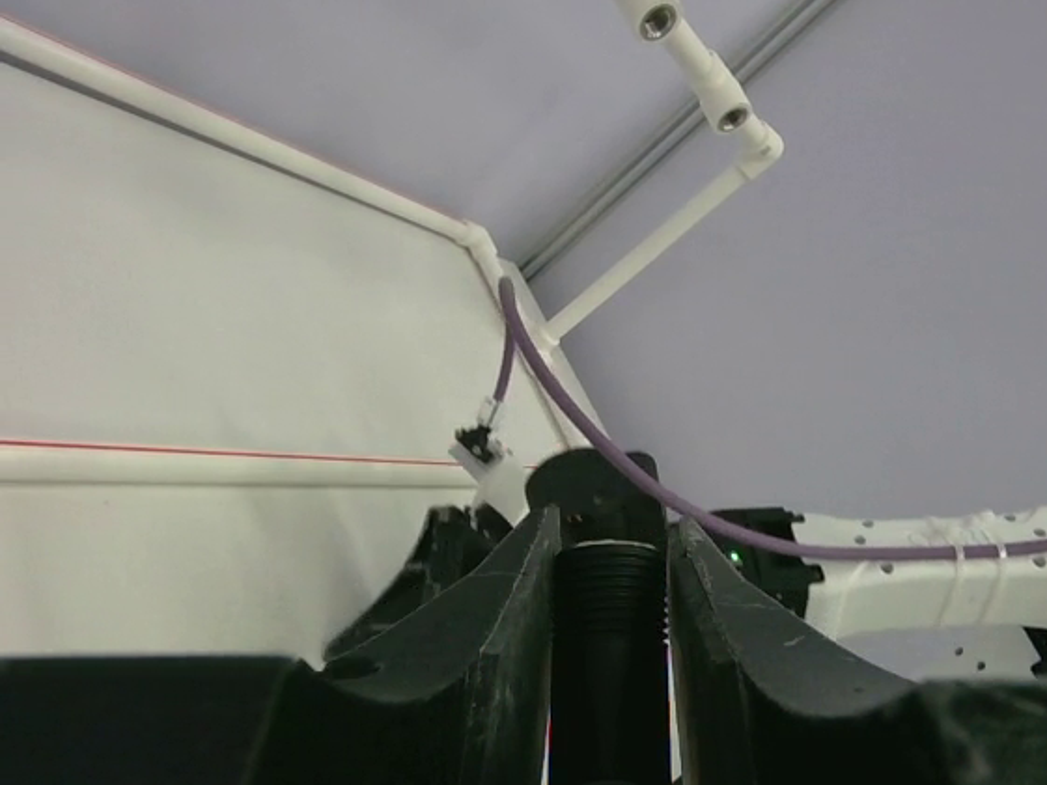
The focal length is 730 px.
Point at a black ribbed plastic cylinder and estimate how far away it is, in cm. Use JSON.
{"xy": [607, 580], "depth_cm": 13.4}
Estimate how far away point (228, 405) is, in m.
0.53
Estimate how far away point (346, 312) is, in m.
0.70
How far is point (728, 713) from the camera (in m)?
0.07
